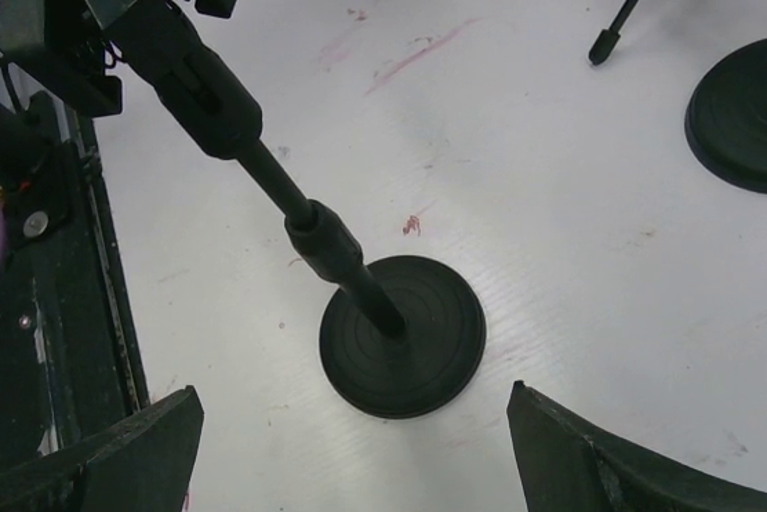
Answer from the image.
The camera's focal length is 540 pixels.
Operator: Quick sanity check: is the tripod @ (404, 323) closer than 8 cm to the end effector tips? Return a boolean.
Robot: False
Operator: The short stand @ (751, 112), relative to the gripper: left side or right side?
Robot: Measured against the claw, the short stand @ (751, 112) lies right.
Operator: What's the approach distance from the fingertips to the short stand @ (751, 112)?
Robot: Along the gripper's pointing direction, the short stand @ (751, 112) lies ahead of the fingertips by 226 mm.
